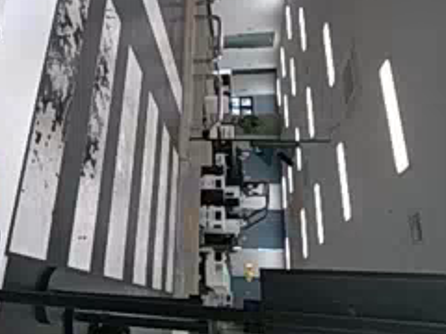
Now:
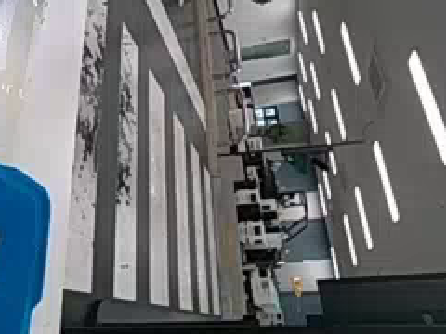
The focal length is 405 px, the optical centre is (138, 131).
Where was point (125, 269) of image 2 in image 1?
[82, 240]
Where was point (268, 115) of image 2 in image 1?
[243, 105]
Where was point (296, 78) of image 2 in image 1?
[275, 72]
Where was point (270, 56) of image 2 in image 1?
[253, 47]
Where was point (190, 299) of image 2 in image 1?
[144, 275]
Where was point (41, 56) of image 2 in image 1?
[6, 26]
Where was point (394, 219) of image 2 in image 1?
[346, 219]
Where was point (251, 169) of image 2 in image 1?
[220, 156]
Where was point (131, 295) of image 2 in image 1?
[85, 266]
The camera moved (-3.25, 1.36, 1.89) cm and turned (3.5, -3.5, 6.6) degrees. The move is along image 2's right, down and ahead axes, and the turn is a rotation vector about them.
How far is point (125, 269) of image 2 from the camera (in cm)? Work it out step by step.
Same point in image 1: (82, 240)
Lens distortion: small
With the camera's turn undone = (82, 240) rotated by (-3.5, 3.5, -6.6) degrees = (121, 271)
Shift in x = 121 - 125 = -4 px, too small to triangulate
Depth by eye ≈ 282.7 cm
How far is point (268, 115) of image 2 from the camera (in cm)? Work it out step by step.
Same point in image 1: (243, 105)
Lens distortion: small
With the camera's turn undone = (243, 105) rotated by (-3.5, 3.5, -6.6) degrees = (267, 116)
Shift in x = 267 - 268 = -1 px, too small to triangulate
Depth by eye ≈ 1059.6 cm
